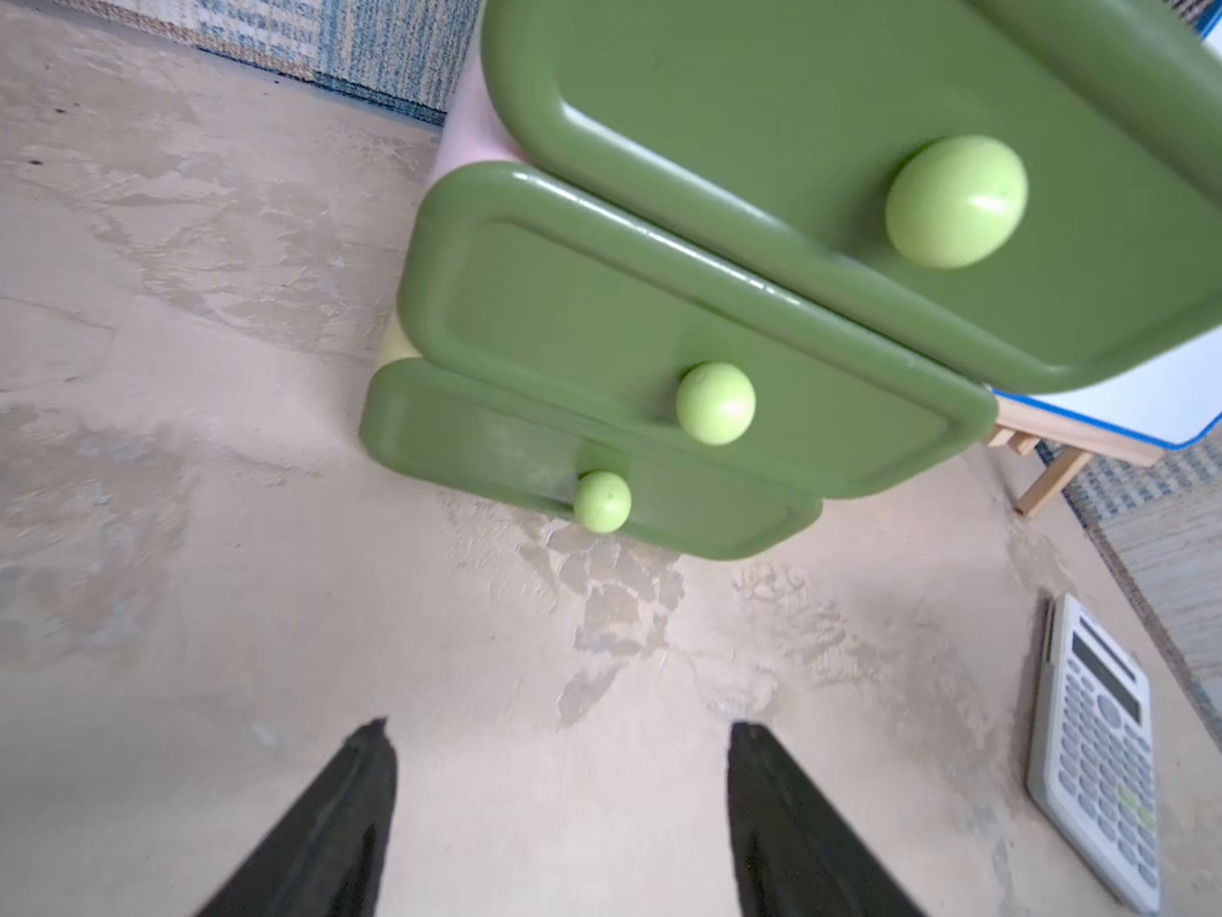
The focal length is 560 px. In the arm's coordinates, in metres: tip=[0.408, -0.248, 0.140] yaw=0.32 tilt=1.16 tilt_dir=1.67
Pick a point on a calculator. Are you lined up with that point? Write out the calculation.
Calculator: pixel (1090, 767)
Where the gripper would land if it went straight down: (405, 817)
Gap right in the picture ≈ 0.381 m
Gap up in the picture ≈ 0.032 m
Picture right, in the arm's axes = (cos(yaw), sin(yaw)) = (cos(0.32), sin(0.32)) = (0.949, 0.315)
Picture up, in the arm's axes = (-sin(yaw), cos(yaw)) = (-0.315, 0.949)
Move = gap right × picture right + gap up × picture up = 0.381 × (0.949, 0.315) + 0.032 × (-0.315, 0.949) = (0.351, 0.150) m
Target = tip + move = (0.408, -0.248) + (0.351, 0.150) = (0.759, -0.098) m
Length of the move = √(0.351² + 0.150²) = 0.382 m
Lined up (within 0.02 m)? 0.382 ≥ 0.02, so no
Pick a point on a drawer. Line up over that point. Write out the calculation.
Drawer: pixel (556, 300)
Where the gripper would land if it went straight down: (405, 817)
Gap right in the picture ≈ -0.007 m, ignoring height (the point only appears right of the landing spot because of the viewpoint)
Gap up in the picture ≈ 0.095 m
Picture right, in the arm's axes = (cos(yaw), sin(yaw)) = (cos(0.32), sin(0.32)) = (0.949, 0.315)
Picture up, in the arm's axes = (-sin(yaw), cos(yaw)) = (-0.315, 0.949)
Move = gap right × picture right + gap up × picture up = -0.007 × (0.949, 0.315) + 0.095 × (-0.315, 0.949) = (-0.037, 0.088) m
Target = tip + move = (0.408, -0.248) + (-0.037, 0.088) = (0.371, -0.160) m
Length of the move = √((-0.037)² + 0.088²) = 0.095 m
Lined up already (within 0.02 m)? 0.095 ≥ 0.02, so no
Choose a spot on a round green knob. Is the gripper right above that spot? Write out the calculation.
Round green knob: pixel (957, 196)
Where the gripper would land if it went straight down: (405, 817)
Gap right in the picture ≈ 0.046 m
Gap up in the picture ≈ 0.081 m
Picture right, in the arm's axes = (cos(yaw), sin(yaw)) = (cos(0.32), sin(0.32)) = (0.949, 0.315)
Picture up, in the arm's axes = (-sin(yaw), cos(yaw)) = (-0.315, 0.949)
Move = gap right × picture right + gap up × picture up = 0.046 × (0.949, 0.315) + 0.081 × (-0.315, 0.949) = (0.018, 0.091) m
Target = tip + move = (0.408, -0.248) + (0.018, 0.091) = (0.426, -0.157) m
Length of the move = √(0.018² + 0.091²) = 0.093 m
Lined up (within 0.02 m)? 0.093 ≥ 0.02, so no
